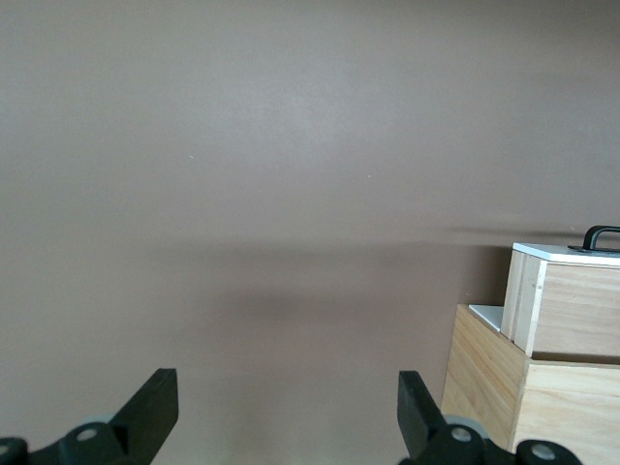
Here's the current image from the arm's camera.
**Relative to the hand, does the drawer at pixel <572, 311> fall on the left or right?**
Pretty sure it's right.

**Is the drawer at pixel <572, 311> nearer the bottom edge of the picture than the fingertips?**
No.

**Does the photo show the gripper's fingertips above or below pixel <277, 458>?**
The gripper's fingertips appear above pixel <277, 458> in the photo.

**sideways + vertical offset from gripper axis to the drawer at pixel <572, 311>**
Go 0.33 m right and 0.06 m down.

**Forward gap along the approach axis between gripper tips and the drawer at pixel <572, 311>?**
That'd be 0.29 m.

